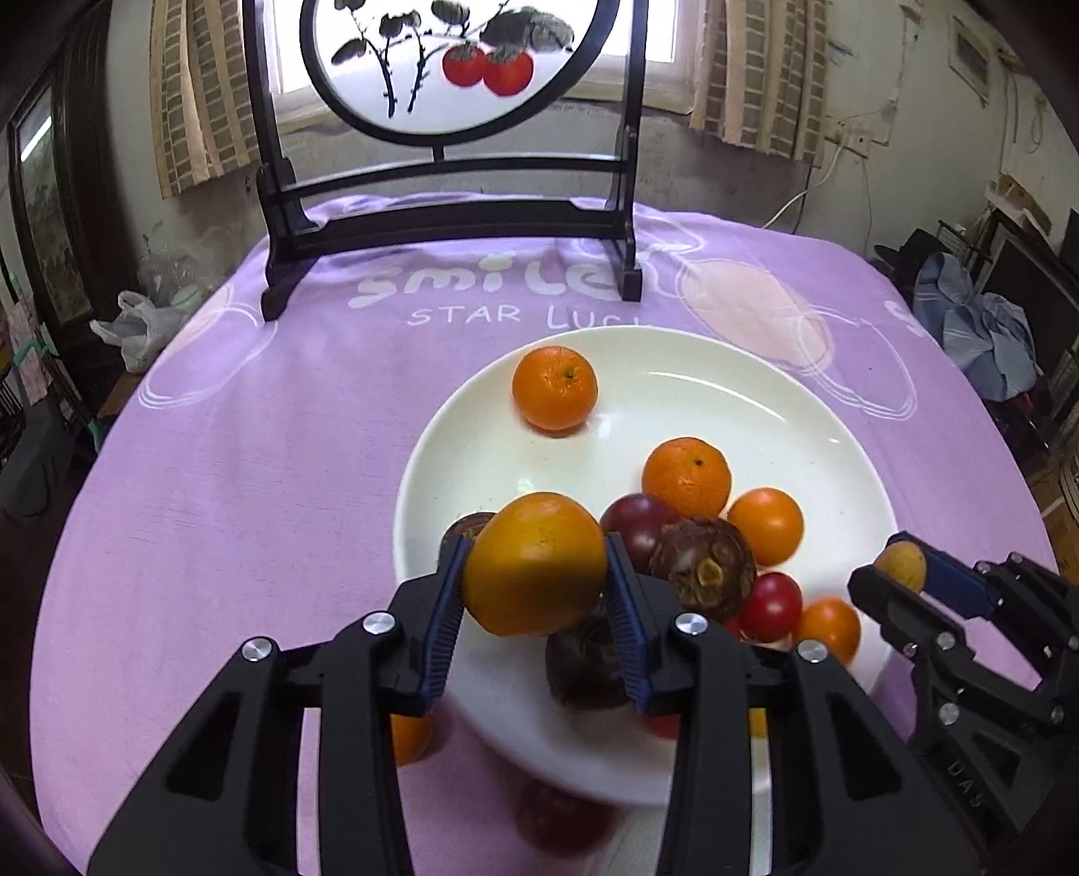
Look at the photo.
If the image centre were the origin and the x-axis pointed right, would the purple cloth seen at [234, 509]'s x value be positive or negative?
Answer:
negative
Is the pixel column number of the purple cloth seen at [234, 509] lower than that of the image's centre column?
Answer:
yes
